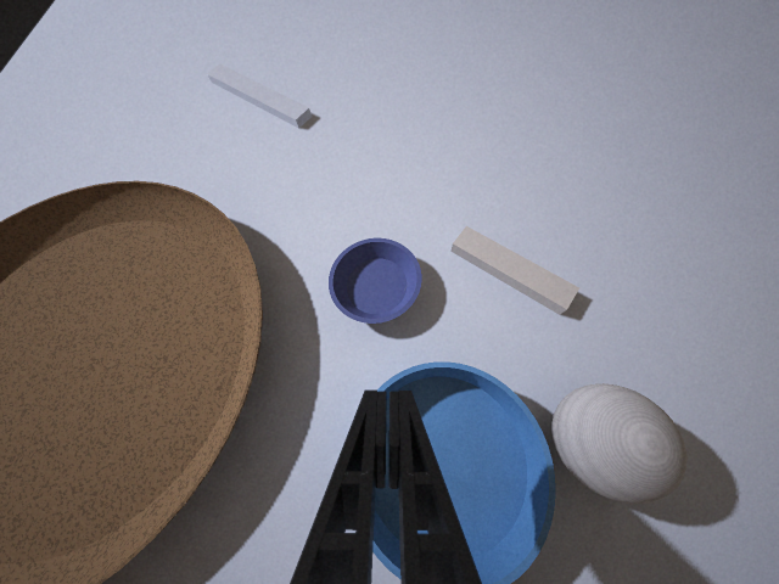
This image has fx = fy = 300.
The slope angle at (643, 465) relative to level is 21°.
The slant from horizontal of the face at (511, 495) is 0°.
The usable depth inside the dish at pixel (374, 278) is 10 millimeters.
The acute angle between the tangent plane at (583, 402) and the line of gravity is 27°.
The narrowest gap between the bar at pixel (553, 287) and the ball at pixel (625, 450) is 39 millimeters.
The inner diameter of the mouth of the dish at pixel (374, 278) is 46 millimeters.
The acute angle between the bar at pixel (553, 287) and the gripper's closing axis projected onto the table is 37°.
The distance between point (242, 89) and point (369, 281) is 204 millimeters.
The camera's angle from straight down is 23°.
